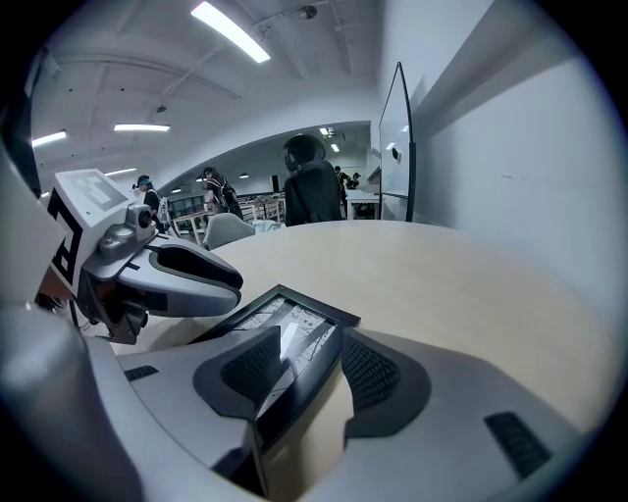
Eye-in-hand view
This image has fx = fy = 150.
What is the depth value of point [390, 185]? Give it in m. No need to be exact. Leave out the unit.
1.2

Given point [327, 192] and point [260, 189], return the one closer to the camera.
point [327, 192]

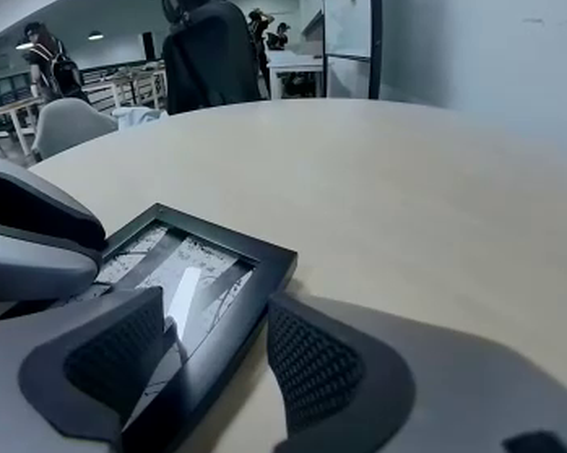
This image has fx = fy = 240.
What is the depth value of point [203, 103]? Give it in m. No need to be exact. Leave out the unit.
0.9

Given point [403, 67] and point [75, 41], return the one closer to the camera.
point [403, 67]

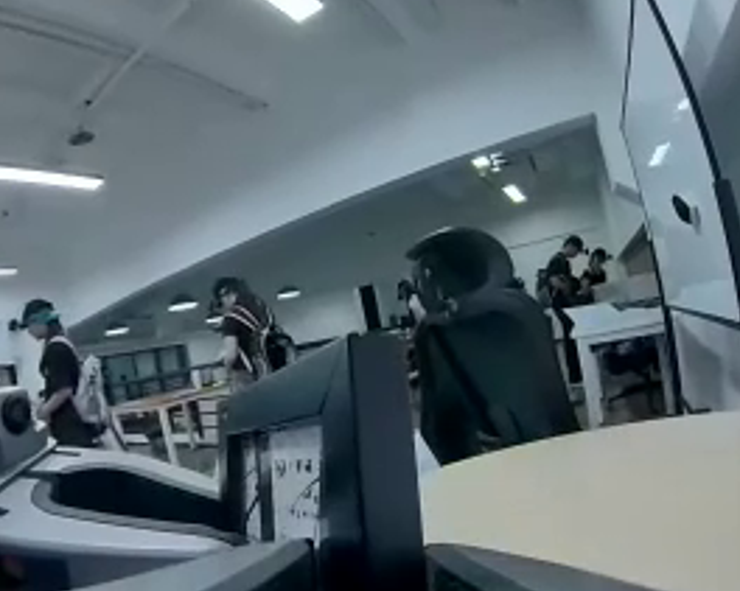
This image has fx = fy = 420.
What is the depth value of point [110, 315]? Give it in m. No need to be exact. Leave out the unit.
5.1

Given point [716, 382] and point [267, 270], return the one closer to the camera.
point [716, 382]

